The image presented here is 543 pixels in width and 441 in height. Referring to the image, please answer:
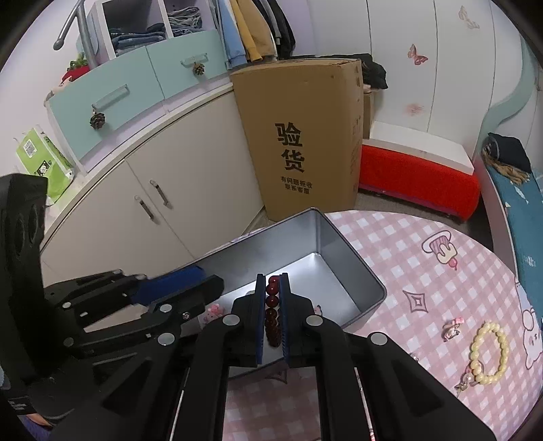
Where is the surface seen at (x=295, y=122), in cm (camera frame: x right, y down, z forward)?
(8.0, -37.8, 68.7)

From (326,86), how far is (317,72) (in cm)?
5.4

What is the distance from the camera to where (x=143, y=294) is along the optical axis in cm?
11.6

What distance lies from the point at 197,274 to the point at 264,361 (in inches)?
3.71

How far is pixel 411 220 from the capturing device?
0.22 metres

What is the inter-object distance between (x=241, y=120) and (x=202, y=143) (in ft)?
0.75

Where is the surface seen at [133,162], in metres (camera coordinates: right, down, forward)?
(-0.404, -0.187, 0.488)

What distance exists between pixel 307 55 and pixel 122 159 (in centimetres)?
116.9

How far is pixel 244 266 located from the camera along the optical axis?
18.9 cm

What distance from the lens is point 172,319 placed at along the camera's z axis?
92 mm

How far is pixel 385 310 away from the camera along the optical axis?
0.16m

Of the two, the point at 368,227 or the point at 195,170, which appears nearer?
the point at 368,227

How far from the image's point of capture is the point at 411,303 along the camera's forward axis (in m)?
0.16

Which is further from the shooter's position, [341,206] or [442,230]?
[341,206]

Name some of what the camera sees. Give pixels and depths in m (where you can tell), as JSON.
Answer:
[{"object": "cardboard box", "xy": [299, 136], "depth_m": 0.729}, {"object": "dark red bead bracelet", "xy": [272, 305]}]

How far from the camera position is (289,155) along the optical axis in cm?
82.0

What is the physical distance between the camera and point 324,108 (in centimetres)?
59.2

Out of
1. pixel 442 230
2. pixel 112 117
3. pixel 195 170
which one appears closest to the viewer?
pixel 442 230
